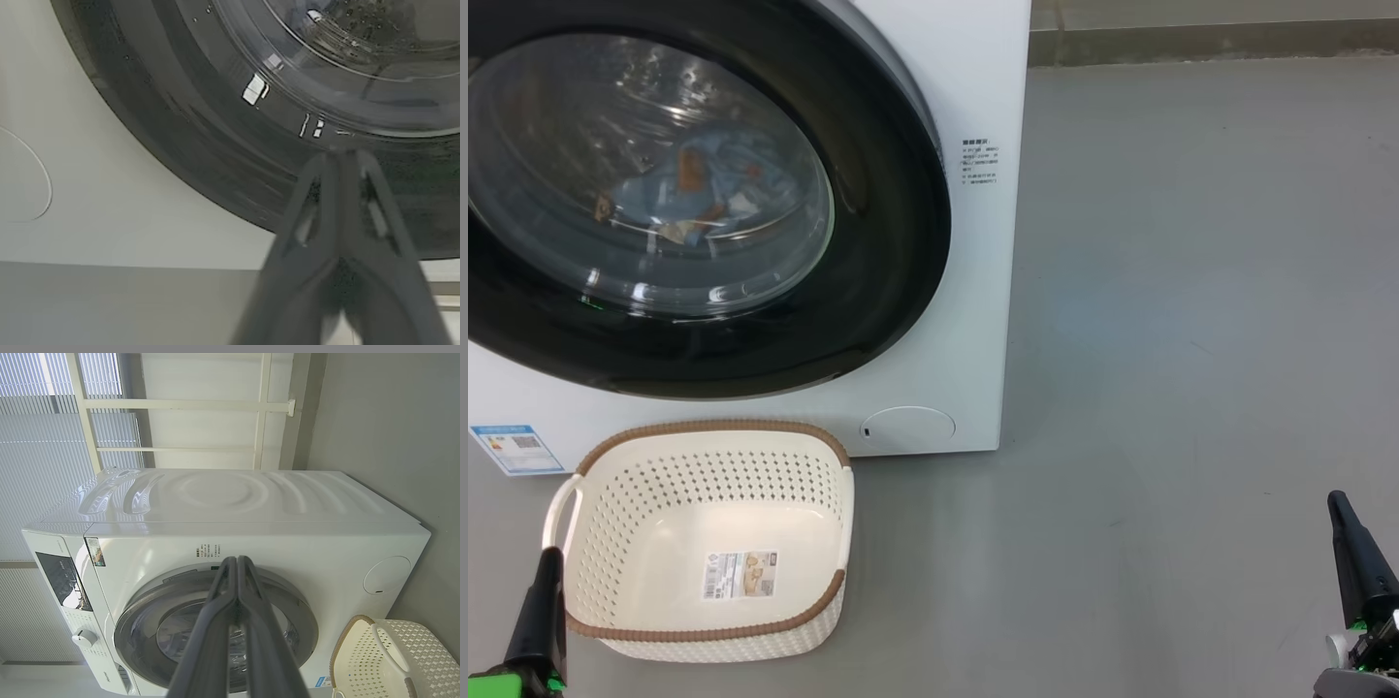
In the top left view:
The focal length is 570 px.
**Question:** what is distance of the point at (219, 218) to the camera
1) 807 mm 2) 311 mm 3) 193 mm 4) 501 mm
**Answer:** 4

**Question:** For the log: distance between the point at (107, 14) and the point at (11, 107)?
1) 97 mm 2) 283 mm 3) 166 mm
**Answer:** 3

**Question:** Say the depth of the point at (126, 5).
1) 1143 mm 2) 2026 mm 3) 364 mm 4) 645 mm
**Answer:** 3

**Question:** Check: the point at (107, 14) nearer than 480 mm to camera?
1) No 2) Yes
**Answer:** 2

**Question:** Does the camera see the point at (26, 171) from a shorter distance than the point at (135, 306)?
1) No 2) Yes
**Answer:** 2

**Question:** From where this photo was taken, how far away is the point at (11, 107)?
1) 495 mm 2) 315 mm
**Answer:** 1

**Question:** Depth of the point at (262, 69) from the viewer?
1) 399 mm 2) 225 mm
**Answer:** 1

